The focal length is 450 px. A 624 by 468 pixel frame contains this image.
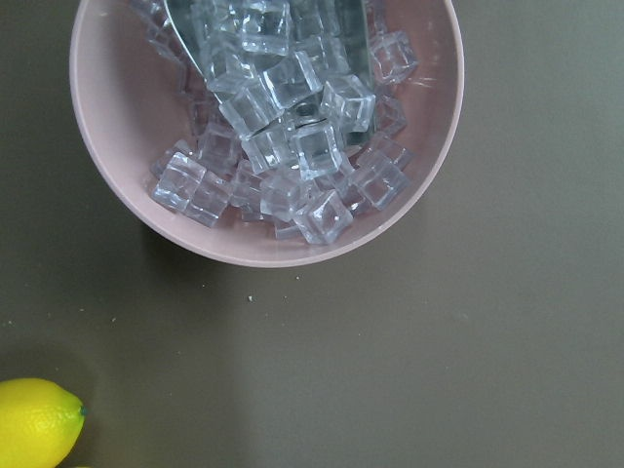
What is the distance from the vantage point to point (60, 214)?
1.055 ft

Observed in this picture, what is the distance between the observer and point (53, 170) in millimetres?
320

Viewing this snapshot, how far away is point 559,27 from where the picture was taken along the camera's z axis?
0.332 meters

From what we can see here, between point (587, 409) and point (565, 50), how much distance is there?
272 millimetres

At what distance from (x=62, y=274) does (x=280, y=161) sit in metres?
0.192

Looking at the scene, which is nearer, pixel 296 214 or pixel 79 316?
pixel 296 214

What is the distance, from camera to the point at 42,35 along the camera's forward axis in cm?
31.7

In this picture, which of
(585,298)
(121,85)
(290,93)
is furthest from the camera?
(585,298)

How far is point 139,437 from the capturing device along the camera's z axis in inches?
13.00

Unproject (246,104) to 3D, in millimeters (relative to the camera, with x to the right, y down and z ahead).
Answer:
(-36, -68, 240)

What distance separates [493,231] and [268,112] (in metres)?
0.195

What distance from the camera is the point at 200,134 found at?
297 millimetres

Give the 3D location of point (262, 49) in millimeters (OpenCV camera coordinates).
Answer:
(-26, -96, 236)

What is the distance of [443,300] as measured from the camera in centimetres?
33.6

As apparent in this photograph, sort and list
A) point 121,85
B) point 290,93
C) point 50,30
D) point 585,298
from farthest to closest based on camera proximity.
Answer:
point 585,298
point 50,30
point 121,85
point 290,93

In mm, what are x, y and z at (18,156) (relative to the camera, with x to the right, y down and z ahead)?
(-209, -54, 319)

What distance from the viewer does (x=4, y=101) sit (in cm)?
31.7

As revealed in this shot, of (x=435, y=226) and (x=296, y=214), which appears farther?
(x=435, y=226)

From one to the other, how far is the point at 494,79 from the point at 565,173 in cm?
8.7

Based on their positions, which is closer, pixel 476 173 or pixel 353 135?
pixel 353 135

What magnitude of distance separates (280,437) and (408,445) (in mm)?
96

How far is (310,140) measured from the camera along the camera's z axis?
0.786ft

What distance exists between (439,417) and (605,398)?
0.131 meters
